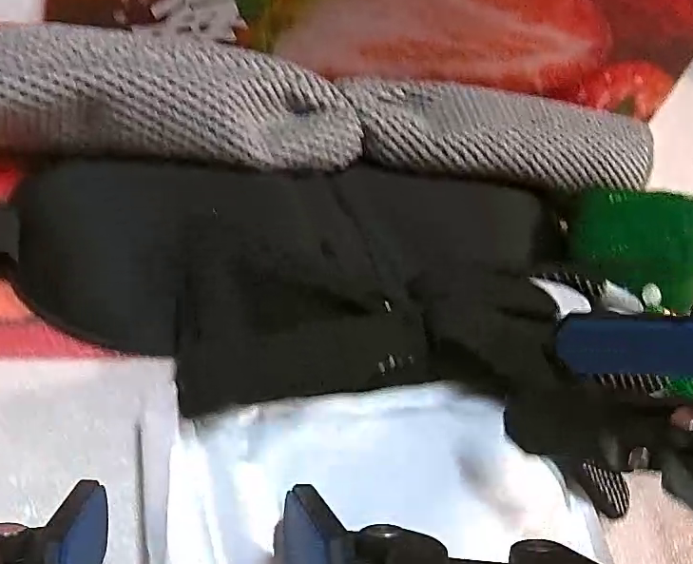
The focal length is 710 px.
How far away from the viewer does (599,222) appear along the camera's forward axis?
0.28 metres

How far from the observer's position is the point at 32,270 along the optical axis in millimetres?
202

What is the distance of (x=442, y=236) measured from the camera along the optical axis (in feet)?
0.89

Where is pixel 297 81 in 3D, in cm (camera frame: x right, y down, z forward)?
(-1.7, -7.6, 26.4)

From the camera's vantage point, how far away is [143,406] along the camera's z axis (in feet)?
0.64

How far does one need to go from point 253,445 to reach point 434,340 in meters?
0.06

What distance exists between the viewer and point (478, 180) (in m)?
0.29

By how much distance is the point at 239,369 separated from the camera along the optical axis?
193 mm

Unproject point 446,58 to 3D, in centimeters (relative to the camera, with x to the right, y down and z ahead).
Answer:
(4.6, -9.5, 29.4)

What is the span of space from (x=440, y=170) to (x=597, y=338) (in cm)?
11.1

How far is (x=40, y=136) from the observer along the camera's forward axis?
21.6 cm

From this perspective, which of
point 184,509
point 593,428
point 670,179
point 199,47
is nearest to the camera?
point 184,509

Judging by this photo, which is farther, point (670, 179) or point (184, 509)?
point (670, 179)

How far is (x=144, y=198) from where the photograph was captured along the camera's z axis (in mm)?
226

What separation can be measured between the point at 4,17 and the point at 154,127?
128mm

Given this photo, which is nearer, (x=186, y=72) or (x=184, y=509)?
(x=184, y=509)

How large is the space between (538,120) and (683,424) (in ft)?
0.53

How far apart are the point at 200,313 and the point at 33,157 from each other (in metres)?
0.09

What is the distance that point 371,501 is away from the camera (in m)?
0.19

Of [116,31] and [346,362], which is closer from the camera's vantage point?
[346,362]

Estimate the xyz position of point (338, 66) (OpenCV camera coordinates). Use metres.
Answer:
(-0.001, -0.089, 0.286)

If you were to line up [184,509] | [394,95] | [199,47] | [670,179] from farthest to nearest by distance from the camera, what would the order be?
[670,179] → [394,95] → [199,47] → [184,509]

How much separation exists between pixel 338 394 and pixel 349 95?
126 mm
